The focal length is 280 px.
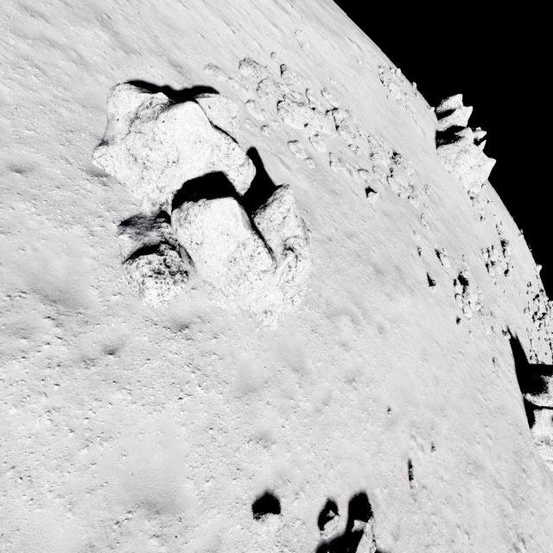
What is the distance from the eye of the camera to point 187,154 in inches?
258

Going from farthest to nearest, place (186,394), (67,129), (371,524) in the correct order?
(371,524)
(67,129)
(186,394)

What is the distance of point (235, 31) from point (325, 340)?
15.0 m

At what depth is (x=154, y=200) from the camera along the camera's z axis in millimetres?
7074

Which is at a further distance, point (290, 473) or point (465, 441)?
point (465, 441)

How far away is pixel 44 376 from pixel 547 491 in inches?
956

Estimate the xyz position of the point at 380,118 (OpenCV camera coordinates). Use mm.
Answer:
(7431, -11255, 19734)

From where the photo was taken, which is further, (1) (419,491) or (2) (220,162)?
(1) (419,491)

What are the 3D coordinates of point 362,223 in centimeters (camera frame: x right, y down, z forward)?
(415, -256, 1334)

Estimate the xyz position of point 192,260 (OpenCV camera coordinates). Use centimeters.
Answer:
(-209, -40, 686)

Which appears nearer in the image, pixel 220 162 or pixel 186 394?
pixel 186 394

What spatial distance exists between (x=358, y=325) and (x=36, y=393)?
907 cm

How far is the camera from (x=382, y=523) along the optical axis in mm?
7711

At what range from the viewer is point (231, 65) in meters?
12.0

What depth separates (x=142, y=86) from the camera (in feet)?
28.2

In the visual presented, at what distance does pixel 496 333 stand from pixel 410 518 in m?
15.7

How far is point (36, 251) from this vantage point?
5242 millimetres

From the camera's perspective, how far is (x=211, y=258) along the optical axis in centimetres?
647

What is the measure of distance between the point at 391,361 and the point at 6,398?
10.9 meters

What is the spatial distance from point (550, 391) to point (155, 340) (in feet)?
80.5

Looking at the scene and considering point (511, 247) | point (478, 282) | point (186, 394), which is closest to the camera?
point (186, 394)

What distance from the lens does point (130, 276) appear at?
582 centimetres

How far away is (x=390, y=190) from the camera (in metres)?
16.5
